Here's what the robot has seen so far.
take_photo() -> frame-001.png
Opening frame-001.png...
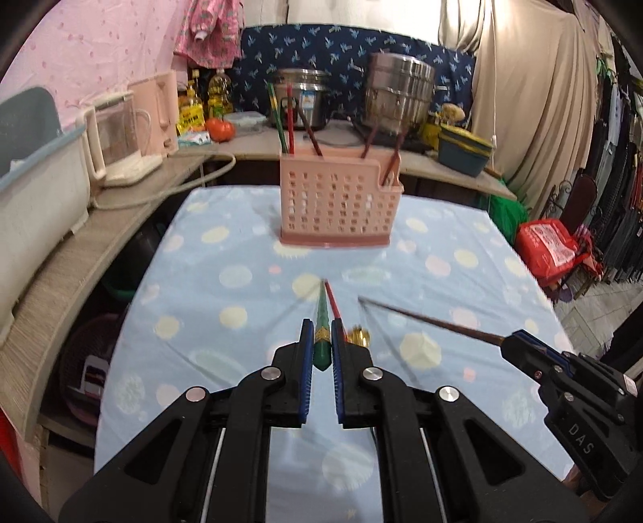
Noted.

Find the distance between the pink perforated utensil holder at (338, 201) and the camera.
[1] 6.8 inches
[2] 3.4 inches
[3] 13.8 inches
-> [3] 13.8 inches
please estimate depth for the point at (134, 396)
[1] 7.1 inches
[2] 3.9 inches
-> [1] 7.1 inches
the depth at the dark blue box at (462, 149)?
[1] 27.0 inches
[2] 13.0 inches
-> [1] 27.0 inches
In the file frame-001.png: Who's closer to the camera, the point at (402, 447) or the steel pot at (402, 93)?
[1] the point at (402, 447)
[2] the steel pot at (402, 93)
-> [1] the point at (402, 447)
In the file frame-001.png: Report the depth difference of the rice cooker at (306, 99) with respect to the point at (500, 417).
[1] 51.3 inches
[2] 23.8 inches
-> [2] 23.8 inches
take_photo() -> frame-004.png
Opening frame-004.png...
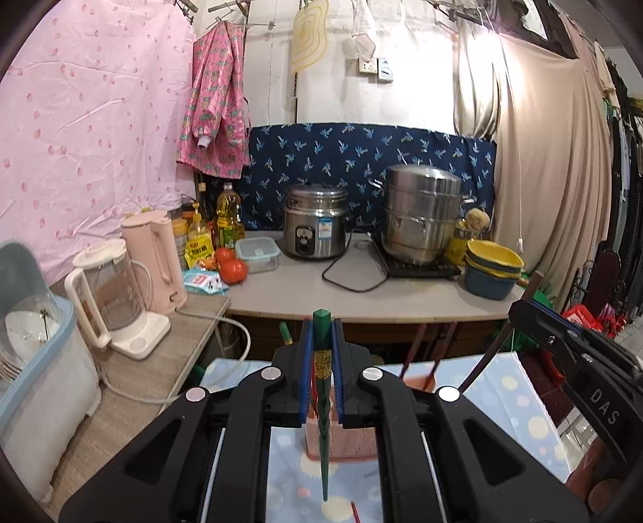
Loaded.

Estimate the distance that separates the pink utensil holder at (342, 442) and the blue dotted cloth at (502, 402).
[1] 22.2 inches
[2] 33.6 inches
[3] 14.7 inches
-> [3] 14.7 inches
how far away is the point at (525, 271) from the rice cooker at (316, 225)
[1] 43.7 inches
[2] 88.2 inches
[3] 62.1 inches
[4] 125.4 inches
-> [1] 43.7 inches
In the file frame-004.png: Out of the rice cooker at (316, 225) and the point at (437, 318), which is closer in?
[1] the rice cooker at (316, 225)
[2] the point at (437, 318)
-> [2] the point at (437, 318)
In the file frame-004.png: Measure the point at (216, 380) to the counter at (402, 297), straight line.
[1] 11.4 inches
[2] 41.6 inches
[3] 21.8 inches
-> [3] 21.8 inches
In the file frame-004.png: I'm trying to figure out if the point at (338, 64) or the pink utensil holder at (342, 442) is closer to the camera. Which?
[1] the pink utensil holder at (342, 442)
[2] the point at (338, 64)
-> [1] the pink utensil holder at (342, 442)
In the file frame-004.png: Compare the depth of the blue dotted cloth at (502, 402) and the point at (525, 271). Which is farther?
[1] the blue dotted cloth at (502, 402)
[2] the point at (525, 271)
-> [2] the point at (525, 271)
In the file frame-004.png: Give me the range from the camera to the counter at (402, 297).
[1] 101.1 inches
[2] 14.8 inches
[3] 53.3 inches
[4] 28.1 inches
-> [4] 28.1 inches
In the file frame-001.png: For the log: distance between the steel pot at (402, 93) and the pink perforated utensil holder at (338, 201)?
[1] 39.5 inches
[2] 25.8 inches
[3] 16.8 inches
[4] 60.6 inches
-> [2] 25.8 inches
